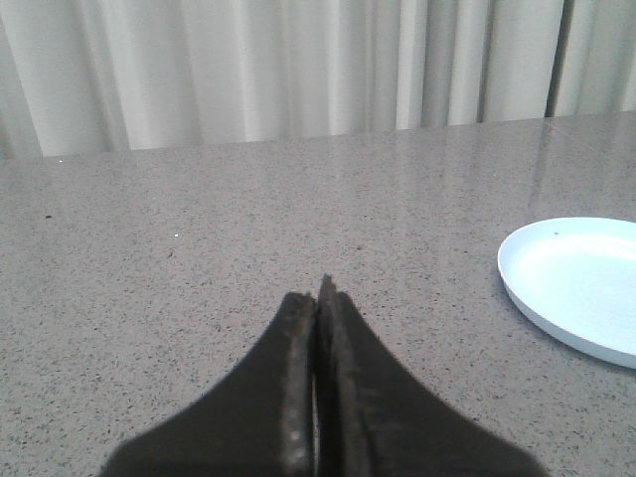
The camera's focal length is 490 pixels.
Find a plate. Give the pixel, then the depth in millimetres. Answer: 576,283, 398 mm
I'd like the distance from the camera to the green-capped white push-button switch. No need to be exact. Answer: No green-capped white push-button switch in this image
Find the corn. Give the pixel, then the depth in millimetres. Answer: Not in the image
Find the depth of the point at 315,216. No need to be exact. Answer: 529 mm
